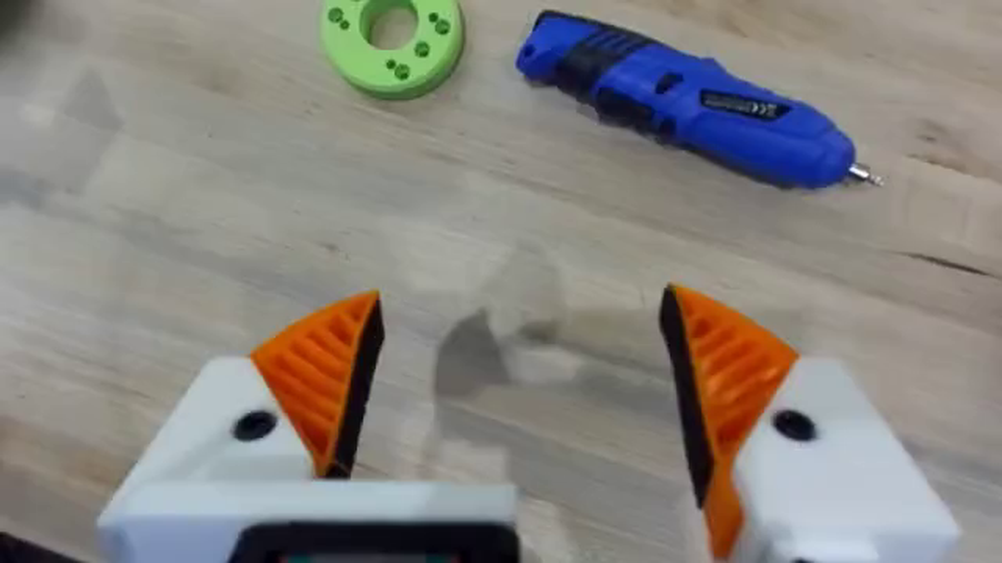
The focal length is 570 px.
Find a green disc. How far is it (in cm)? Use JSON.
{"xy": [395, 72], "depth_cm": 36.0}
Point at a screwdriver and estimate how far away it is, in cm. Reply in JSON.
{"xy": [659, 91], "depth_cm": 33.0}
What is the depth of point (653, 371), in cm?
35.8
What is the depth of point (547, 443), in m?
0.358
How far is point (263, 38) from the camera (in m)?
0.384
